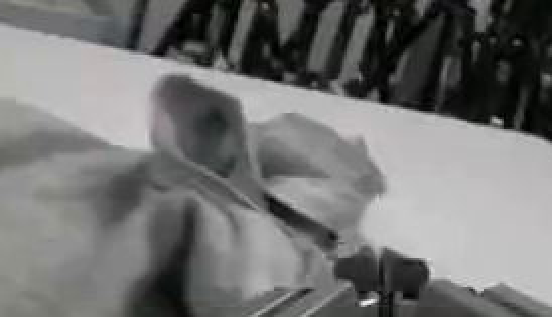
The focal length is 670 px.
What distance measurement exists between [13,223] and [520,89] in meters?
1.486

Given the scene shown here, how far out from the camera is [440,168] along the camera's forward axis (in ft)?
1.964

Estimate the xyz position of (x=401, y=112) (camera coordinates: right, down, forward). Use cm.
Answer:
(14.8, -5.4, 76.5)

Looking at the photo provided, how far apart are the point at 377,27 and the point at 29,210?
1264 millimetres

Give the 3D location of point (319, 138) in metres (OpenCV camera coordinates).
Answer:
(0.021, -0.010, 0.310)

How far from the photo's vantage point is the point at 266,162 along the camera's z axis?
0.306 meters

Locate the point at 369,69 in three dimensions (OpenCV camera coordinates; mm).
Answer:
(217, -203, 1500)

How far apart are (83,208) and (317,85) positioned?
3.527 feet

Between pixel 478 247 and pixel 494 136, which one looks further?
pixel 494 136

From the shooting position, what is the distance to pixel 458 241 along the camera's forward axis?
0.455 m

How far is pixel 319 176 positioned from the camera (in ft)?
0.989

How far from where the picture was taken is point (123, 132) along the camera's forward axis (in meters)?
0.461

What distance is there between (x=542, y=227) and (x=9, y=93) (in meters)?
0.418

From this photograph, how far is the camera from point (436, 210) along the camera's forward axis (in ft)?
1.633

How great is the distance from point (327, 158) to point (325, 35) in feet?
3.540

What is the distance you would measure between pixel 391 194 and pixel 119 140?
0.660 feet

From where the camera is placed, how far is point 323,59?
135.1 cm

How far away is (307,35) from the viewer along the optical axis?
4.151ft

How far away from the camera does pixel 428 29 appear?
5.058ft
